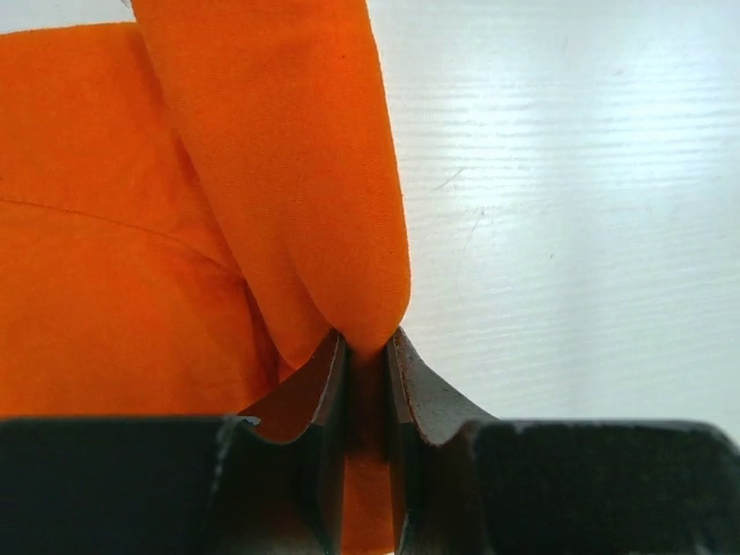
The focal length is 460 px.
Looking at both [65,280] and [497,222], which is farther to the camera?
[497,222]

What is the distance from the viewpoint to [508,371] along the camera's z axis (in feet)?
0.62

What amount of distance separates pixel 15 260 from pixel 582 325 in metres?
0.21

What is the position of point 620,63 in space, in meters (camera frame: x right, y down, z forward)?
(0.098, -0.088, 0.177)

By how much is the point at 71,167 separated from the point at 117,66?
3.7 cm

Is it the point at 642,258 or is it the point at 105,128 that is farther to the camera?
the point at 642,258

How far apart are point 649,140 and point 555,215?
49 mm

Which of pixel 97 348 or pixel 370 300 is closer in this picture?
pixel 370 300

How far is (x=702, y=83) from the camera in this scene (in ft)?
0.60

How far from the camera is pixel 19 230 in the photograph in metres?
0.15

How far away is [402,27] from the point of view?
6.56 inches

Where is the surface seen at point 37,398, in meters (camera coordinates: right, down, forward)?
(-0.119, 0.040, 0.159)

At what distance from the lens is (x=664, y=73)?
0.18 m

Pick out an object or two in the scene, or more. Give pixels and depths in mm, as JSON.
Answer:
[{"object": "orange t-shirt", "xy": [117, 290], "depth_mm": 157}]

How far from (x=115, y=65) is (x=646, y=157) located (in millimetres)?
202

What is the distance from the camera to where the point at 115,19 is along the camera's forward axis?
6.15 inches

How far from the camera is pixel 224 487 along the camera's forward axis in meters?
0.04

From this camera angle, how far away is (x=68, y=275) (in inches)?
6.08
